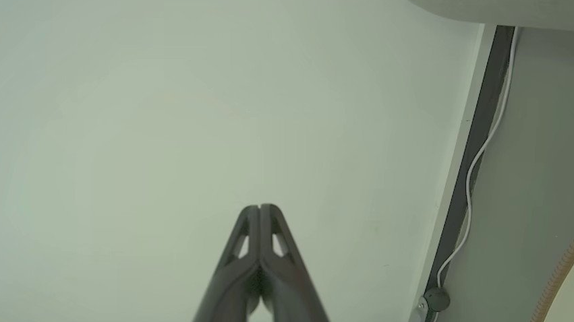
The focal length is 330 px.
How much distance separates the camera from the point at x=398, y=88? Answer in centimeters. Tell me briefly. Close to 61.6 centimetres.
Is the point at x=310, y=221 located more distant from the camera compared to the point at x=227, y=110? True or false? true
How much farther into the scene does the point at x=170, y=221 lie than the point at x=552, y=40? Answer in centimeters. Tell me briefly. About 13.8 centimetres further away.
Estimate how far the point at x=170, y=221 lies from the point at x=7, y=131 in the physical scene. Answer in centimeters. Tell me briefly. ~33.5 centimetres
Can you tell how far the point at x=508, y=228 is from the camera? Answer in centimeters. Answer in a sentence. The depth is 61.6 centimetres.
